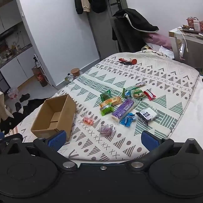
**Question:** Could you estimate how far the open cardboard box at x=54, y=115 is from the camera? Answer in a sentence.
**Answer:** The open cardboard box at x=54, y=115 appears at a camera distance of 59.5 centimeters.

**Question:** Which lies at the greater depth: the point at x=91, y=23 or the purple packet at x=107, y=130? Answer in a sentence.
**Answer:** Of the point at x=91, y=23 and the purple packet at x=107, y=130, the more remote from the camera is the point at x=91, y=23.

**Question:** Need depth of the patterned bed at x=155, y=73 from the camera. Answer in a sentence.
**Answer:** The scene depth at the patterned bed at x=155, y=73 is 61.9 centimeters.

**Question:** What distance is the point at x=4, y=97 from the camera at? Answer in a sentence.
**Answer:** The scene depth at the point at x=4, y=97 is 229.6 centimeters.

